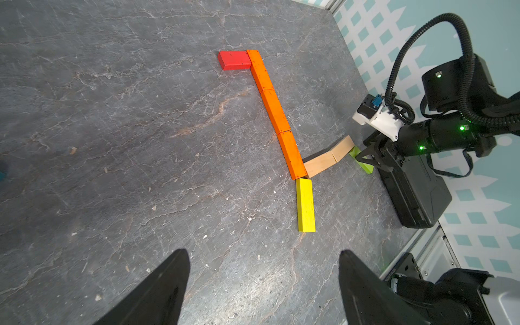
Would the hand remain short of the small yellow wooden block @ (x=304, y=184) following a 14 centimetres forward move along its axis?
yes
What lateral offset do the fingertips have to make up to be aligned with the small yellow wooden block @ (x=304, y=184)?
right: 8.0 centimetres
Calculate the end-effector-frame translation, excluding approach, that aligns the gripper with the red block @ (x=233, y=60).
left: 5.4 centimetres, then up: 8.7 centimetres
By how much should the gripper move forward to bring its tips level with the red block @ (x=233, y=60)?
33.2 centimetres
